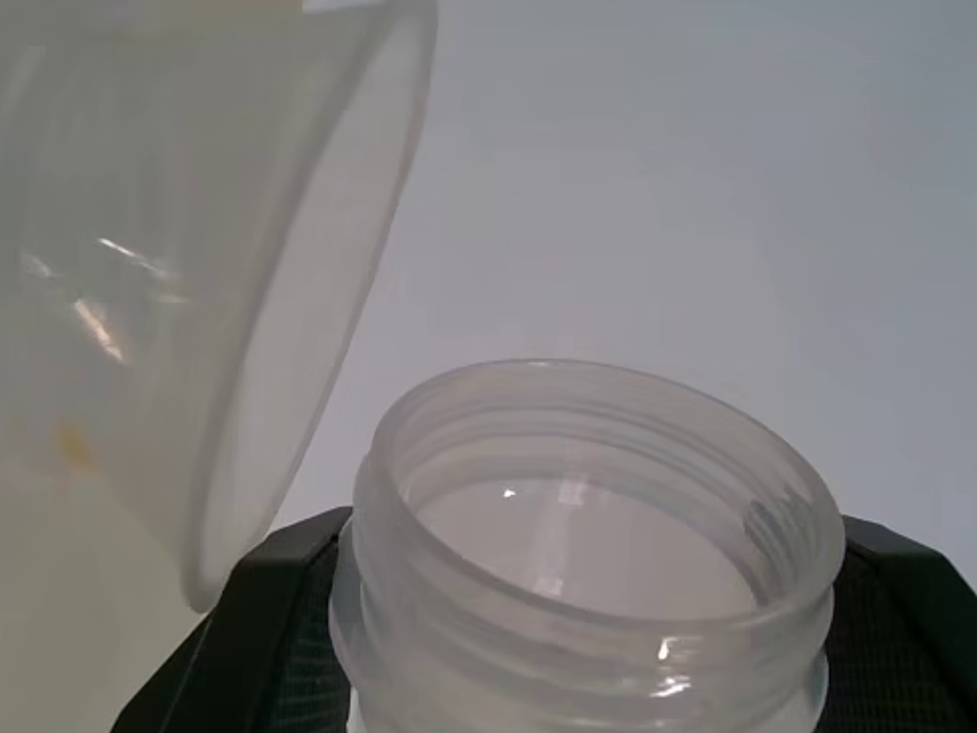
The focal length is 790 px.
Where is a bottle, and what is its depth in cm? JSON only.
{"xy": [487, 627], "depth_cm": 7.0}
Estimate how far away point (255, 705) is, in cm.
6.2
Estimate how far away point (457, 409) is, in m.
0.096
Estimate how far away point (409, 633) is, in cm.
7.4
